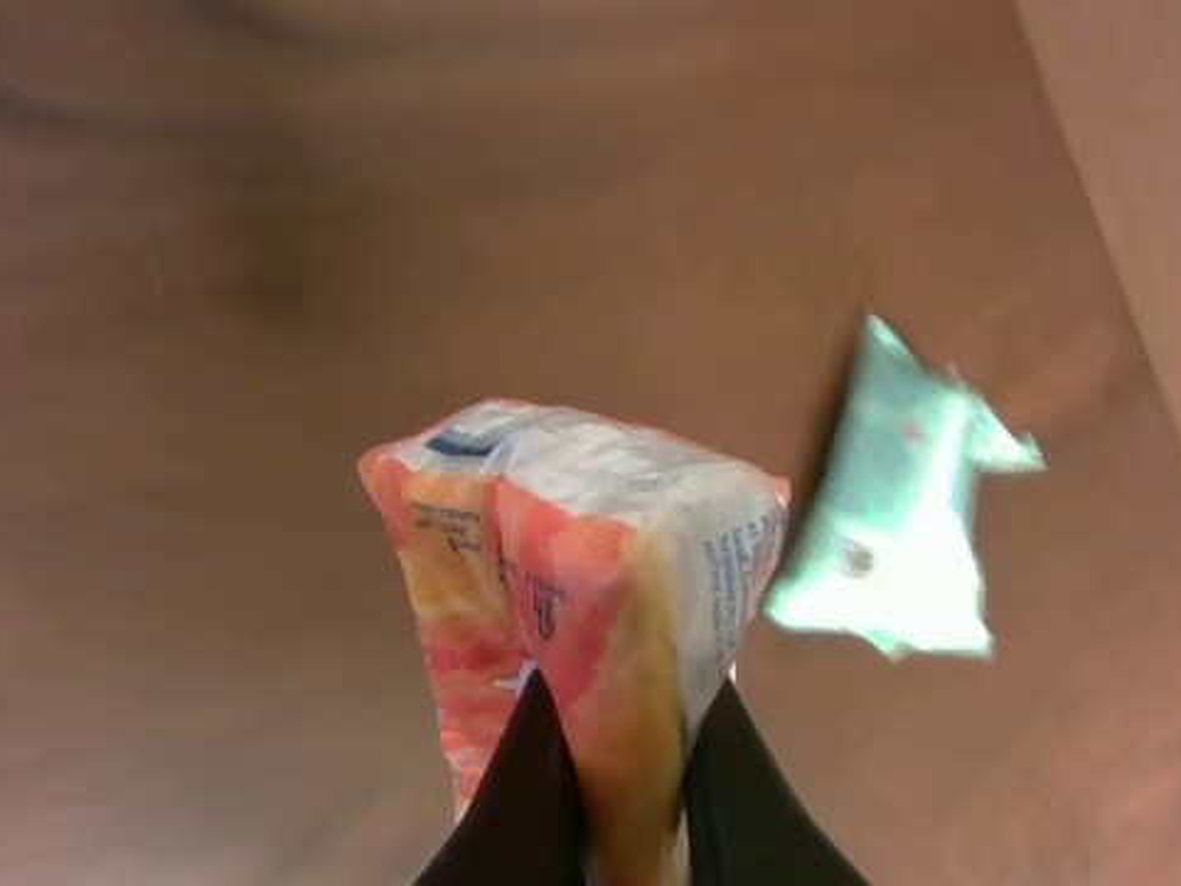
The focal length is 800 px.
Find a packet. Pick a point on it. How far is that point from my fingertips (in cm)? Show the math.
Where the fingertips would meet: pixel (608, 732), depth: about 9.5 cm
Packet: pixel (882, 582), depth: about 29.3 cm
Ahead = object depth - fingertip depth = 29.3 - 9.5 = 19.8 cm
Right of the fingertips: about 10.0 cm
Down from the fingertips: about 1.8 cm
Total distance = sqrt(ahead^2 + right^2 + down^2) = sqrt(19.8^2 + 10.0^2 + 1.8^2) = 22.3 cm
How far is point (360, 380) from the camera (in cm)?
25.2
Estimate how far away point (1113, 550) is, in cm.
40.6
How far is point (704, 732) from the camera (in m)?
0.075
